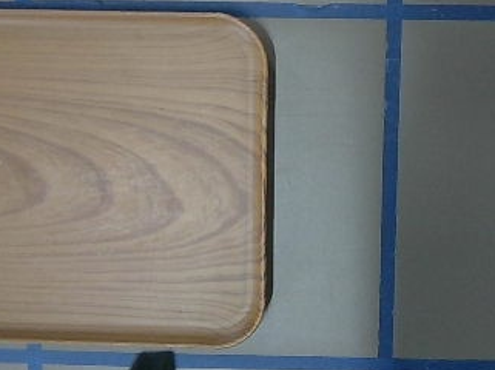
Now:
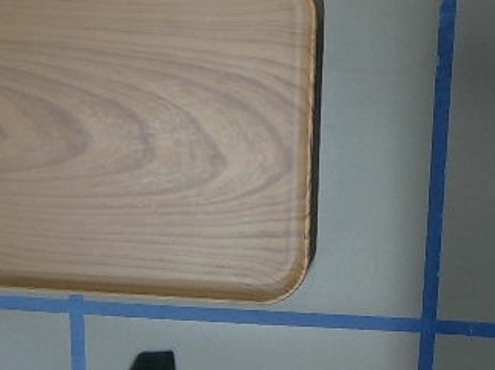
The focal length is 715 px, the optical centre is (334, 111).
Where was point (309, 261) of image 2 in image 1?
[265, 303]
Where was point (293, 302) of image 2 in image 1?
[251, 345]
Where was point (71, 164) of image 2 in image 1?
[29, 213]
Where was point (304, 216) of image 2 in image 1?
[260, 259]
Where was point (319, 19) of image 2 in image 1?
[271, 66]
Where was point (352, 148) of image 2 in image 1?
[305, 190]
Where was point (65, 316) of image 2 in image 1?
[23, 367]
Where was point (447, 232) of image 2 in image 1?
[400, 270]
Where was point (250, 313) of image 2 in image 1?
[209, 357]
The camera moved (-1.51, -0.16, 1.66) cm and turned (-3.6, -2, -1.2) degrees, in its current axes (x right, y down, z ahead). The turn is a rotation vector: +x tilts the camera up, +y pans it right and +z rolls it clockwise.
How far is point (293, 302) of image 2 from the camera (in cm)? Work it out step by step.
Same point in image 1: (251, 345)
Lens distortion: small
Without the rotation = (251, 345) rotated by (3.6, 2, 1.2) degrees = (273, 294)
Parallax in x = 273 - 293 = -20 px
Pixels from centre = 273 - 334 = -61 px
Depth = (focal length · move right - pixels from centre · move ahead) / parallax = (715 · (-1.51) - (-61) · 1.66) / (-20) = (-1079.65 - (-101.26)) / (-20) = -978.39 / (-20) = 48.9 cm
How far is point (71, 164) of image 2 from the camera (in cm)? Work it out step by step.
Same point in image 1: (29, 213)
Lens distortion: small
Without the rotation = (29, 213) rotated by (3.6, 2, 1.2) degrees = (58, 160)
Parallax in x = 58 - 71 = -13 px
Pixels from centre = 58 - 334 = -276 px
Depth = (focal length · move right - pixels from centre · move ahead) / parallax = (715 · (-1.51) - (-276) · 1.66) / (-13) = (-1079.65 - (-458.16)) / (-13) = -621.49 / (-13) = 47.8 cm
